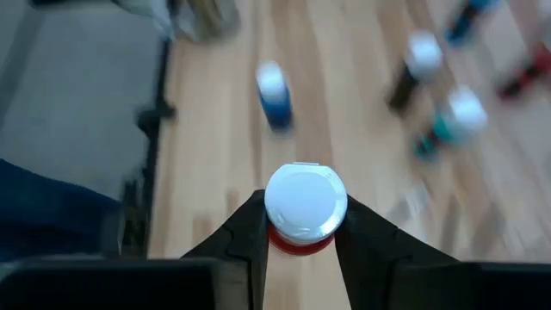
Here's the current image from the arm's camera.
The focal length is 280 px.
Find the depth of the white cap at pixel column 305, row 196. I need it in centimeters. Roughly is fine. 9 cm.
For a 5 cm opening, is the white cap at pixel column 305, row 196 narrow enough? Yes.
